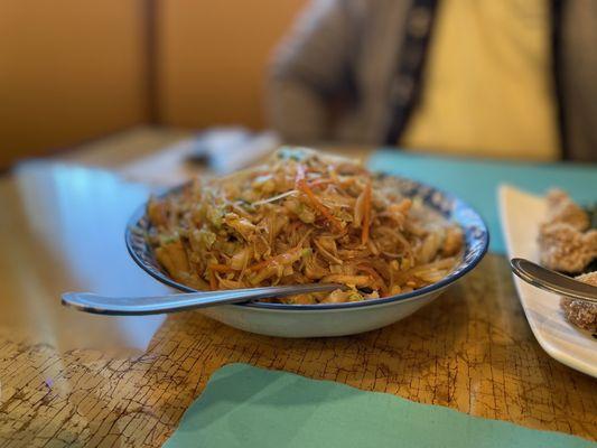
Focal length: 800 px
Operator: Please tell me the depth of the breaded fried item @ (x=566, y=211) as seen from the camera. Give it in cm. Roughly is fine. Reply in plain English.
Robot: Approximately 54 cm.
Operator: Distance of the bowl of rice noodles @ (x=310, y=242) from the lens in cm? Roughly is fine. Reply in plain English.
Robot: I'd estimate 47 cm.
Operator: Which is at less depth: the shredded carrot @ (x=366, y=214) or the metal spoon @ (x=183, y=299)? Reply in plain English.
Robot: I'd say the metal spoon.
